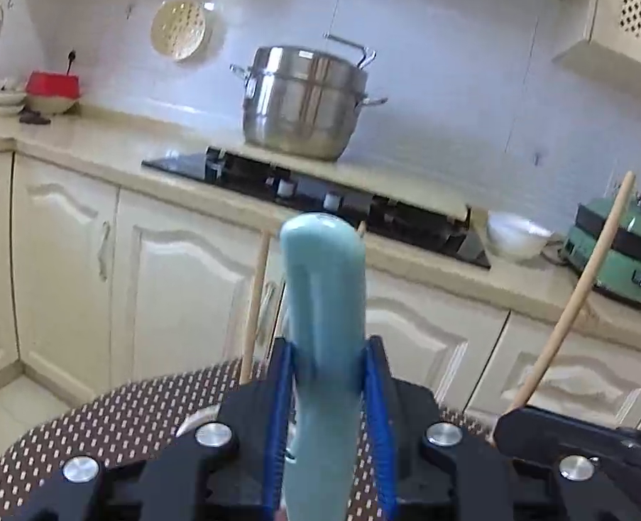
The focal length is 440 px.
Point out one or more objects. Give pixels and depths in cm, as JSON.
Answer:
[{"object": "pale-blue knife", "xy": [324, 335], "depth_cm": 11.3}]

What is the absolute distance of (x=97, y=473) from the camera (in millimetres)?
65

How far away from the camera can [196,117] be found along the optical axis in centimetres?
117.6

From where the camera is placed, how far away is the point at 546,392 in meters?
0.673

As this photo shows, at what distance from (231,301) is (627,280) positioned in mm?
757

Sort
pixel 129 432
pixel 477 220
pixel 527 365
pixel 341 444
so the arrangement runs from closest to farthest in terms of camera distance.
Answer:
pixel 341 444, pixel 129 432, pixel 527 365, pixel 477 220

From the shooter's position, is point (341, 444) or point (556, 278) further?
point (556, 278)

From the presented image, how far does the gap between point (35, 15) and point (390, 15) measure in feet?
3.924

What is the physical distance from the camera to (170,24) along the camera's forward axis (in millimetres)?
1101

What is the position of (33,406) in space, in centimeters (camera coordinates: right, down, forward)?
(-81.8, 42.8, 99.8)

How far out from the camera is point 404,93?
1034mm

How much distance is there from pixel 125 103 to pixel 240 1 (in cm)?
48.7

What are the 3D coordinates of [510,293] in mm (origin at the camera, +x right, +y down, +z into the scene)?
(299, 54, 639)

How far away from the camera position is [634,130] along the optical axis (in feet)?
2.957

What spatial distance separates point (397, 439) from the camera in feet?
0.259

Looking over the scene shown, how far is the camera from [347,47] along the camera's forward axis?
1.027 metres

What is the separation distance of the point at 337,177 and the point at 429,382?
410mm

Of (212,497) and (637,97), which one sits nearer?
(212,497)
